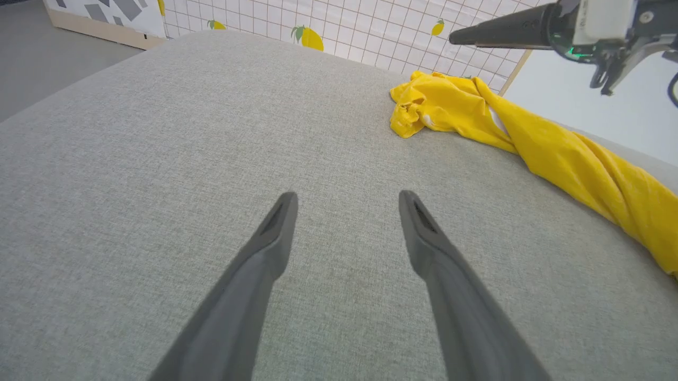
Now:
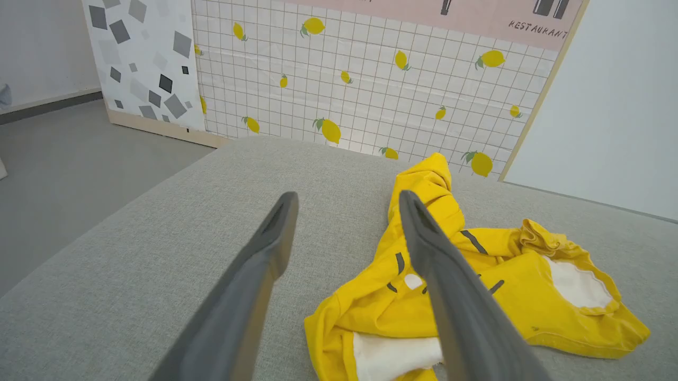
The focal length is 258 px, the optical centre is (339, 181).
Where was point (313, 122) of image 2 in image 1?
[291, 31]
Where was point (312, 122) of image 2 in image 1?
[290, 31]
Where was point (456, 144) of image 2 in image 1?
[450, 67]
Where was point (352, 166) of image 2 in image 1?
[331, 67]
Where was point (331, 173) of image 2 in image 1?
[304, 71]
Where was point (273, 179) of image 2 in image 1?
[232, 72]
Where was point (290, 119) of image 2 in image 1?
[265, 26]
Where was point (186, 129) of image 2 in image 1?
[144, 35]
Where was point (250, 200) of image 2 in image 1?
[200, 92]
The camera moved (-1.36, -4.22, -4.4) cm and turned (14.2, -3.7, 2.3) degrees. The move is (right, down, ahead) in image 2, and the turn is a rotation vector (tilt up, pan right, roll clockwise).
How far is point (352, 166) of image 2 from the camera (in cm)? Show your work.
Same point in image 1: (331, 67)
Lens distortion: small
Corrected for the turn = (331, 67) rotated by (-14.2, 3.7, -2.3) degrees = (345, 137)
Shift in y = 137 - 166 = -29 px
Pixels from centre = 137 - 181 = -44 px
Depth = (focal length · move down - pixels from centre · move ahead) / shift = (258 · (-4.22) - (-44) · (-4.4)) / (-29) = (-1088.76 - 193.6) / (-29) = -1282.36 / (-29) = 44.2 cm
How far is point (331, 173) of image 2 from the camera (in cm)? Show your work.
Same point in image 1: (304, 71)
Lens distortion: small
Corrected for the turn = (304, 71) rotated by (-14.2, 3.7, -2.3) degrees = (320, 142)
Shift in y = 142 - 173 = -31 px
Pixels from centre = 142 - 181 = -39 px
Depth = (focal length · move down - pixels from centre · move ahead) / shift = (258 · (-4.22) - (-39) · (-4.4)) / (-31) = (-1088.76 - 171.6) / (-31) = -1260.36 / (-31) = 40.7 cm
